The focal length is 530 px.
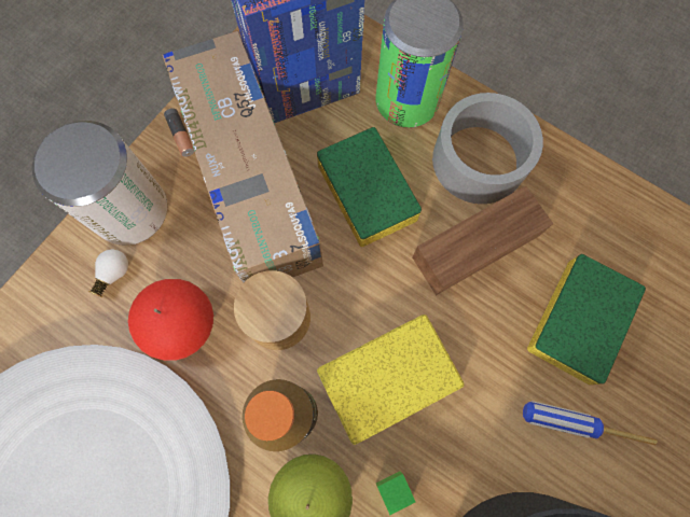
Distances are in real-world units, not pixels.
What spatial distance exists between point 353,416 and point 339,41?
0.323 metres

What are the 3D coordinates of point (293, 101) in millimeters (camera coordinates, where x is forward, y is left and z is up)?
(525, 51, 155)

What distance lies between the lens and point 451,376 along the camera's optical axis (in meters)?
0.454

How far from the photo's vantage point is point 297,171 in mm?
534

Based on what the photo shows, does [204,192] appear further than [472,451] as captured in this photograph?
Yes

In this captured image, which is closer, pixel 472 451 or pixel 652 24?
pixel 472 451

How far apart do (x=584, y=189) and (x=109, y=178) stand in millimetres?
438

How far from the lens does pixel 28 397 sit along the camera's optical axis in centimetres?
46.1

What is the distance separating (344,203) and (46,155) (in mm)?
247

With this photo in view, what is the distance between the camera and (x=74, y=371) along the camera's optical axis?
0.465 meters

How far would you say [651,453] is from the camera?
46.3cm

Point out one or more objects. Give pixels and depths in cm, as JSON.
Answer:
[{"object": "battery", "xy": [179, 133], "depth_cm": 52.9}, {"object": "sponge", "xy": [587, 320], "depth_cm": 46.7}, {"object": "bulb", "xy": [109, 269], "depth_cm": 47.9}, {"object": "screwdriver", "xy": [573, 422], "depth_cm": 45.2}]

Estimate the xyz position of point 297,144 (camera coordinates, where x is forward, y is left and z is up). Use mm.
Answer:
(542, 49, 116)

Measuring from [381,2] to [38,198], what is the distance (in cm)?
96.0

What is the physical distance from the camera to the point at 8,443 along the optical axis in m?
0.456

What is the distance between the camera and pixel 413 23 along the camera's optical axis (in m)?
0.438

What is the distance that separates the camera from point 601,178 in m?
0.534

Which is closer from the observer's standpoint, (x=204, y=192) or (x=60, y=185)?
(x=60, y=185)
